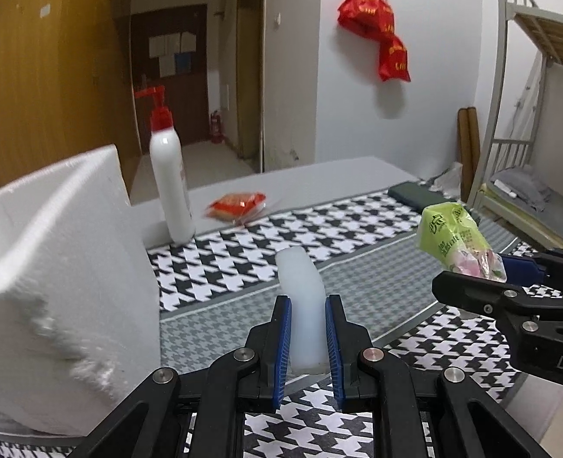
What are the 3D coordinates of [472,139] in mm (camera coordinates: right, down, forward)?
(1589, -782, 1742)

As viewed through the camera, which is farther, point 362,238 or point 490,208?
point 490,208

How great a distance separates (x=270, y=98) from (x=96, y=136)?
126.2 cm

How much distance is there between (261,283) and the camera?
277 millimetres

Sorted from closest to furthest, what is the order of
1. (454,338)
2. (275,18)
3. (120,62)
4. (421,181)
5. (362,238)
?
(454,338) → (362,238) → (421,181) → (275,18) → (120,62)

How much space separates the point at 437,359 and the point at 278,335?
0.593 feet

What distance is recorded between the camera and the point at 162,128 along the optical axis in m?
0.275

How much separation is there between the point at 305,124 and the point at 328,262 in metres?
1.276

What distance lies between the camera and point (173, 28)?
2.561m

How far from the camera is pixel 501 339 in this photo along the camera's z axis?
18.3 cm

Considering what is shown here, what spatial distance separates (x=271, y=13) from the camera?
141.5 centimetres

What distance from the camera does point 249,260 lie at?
0.309 metres

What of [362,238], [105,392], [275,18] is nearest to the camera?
[105,392]

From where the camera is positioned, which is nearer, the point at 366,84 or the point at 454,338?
the point at 454,338

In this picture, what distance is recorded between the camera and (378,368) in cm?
6.9

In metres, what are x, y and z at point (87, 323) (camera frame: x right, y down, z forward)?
(-0.096, 0.045, 0.099)

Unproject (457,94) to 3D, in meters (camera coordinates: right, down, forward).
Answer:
(1.341, -1.073, 1.562)

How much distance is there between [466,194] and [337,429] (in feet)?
7.659

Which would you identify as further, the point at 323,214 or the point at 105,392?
the point at 323,214

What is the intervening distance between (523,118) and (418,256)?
7.131 feet

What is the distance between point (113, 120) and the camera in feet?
6.172

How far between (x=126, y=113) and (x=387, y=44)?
2.710 metres

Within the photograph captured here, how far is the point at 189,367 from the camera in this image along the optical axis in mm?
195
